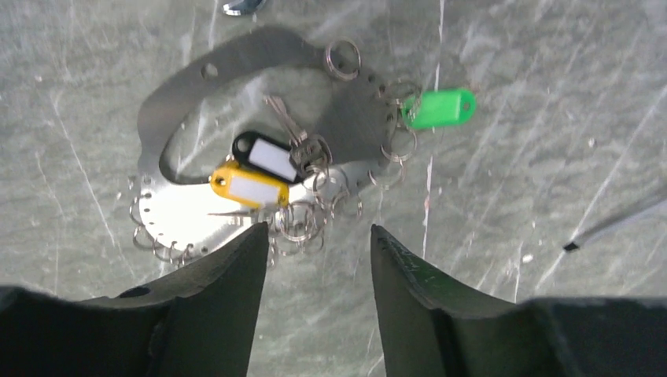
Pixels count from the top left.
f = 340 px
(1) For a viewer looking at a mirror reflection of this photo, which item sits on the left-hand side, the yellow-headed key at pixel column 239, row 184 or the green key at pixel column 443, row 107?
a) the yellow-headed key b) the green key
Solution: b
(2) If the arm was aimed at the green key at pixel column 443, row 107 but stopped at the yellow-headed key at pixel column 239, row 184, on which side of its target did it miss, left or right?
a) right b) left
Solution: b
